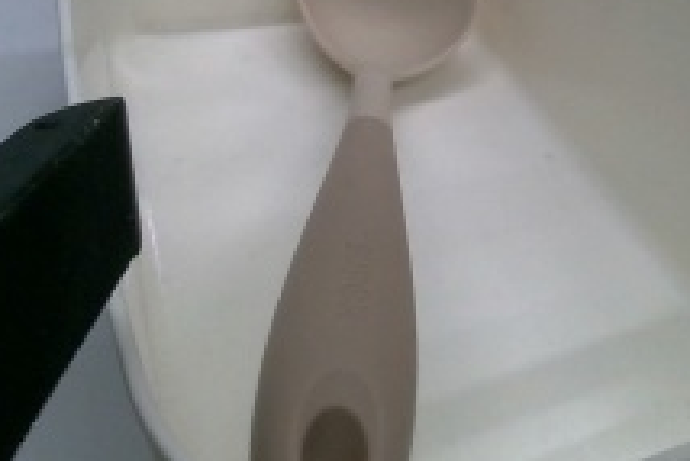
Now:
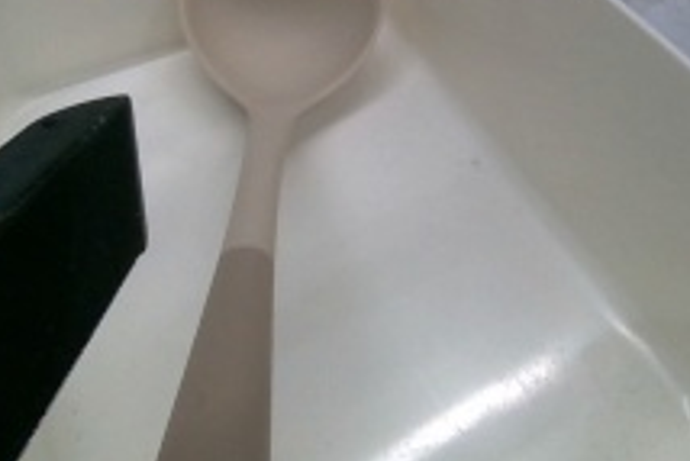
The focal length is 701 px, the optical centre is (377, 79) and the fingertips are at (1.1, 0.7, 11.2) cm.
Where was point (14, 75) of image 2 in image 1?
[140, 13]
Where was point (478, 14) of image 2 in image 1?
[570, 16]
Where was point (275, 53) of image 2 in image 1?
[378, 30]
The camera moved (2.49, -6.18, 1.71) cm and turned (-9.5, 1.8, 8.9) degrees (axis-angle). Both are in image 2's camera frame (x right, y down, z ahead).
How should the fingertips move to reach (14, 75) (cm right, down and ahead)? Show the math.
Same point in image 1: (140, 13)
Lens distortion: small
Without the rotation = (140, 13) rotated by (9.5, -1.8, -8.9) degrees = (92, -67)
Parallax in y = -67 - 75 = -142 px
Pixels from centre = -67 - 79 = -146 px
Depth = (focal length × move down - pixels from centre × move ahead) / parallax = (701 × (-6.18) - (-146) × 1.71) / (-142) = (-4332.18 - (-249.66)) / (-142) = -4082.52 / (-142) = 28.8 cm
Right of the camera = (x - centre x) × depth / focal length = (14 - 377) × 28.8 / 701 = -14.9 cm
Down from the camera = (y - centre y) × depth / focal length = (75 - 79) × 28.8 / 701 = -0.2 cm
From the fingertips = (right, down, depth) - fingertips = (-14.9, -0.2, 28.8) - (1.1, 0.7, 11.2) = (-16.0, -0.9, 17.6) cm
Between the fingers? no
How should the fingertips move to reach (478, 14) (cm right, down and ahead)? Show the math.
Same point in image 1: (570, 16)
Lens distortion: small
Without the rotation = (570, 16) rotated by (9.5, -1.8, -8.9) degrees = (531, -131)
Parallax in y = -131 - 14 = -145 px
Pixels from centre = -131 - 79 = -210 px
Depth = (focal length × move down - pixels from centre × move ahead) / parallax = (701 × (-6.18) - (-210) × 1.71) / (-145) = (-4332.18 - (-359.1)) / (-145) = -3973.08 / (-145) = 27.4 cm
Right of the camera = (x - centre x) × depth / focal length = (478 - 377) × 27.4 / 701 = 3.9 cm
Down from the camera = (y - centre y) × depth / focal length = (14 - 79) × 27.4 / 701 = -2.5 cm
From the fingertips = (right, down, depth) - fingertips = (3.9, -2.5, 27.4) - (1.1, 0.7, 11.2) = (2.8, -3.2, 16.2) cm
Between the fingers? no
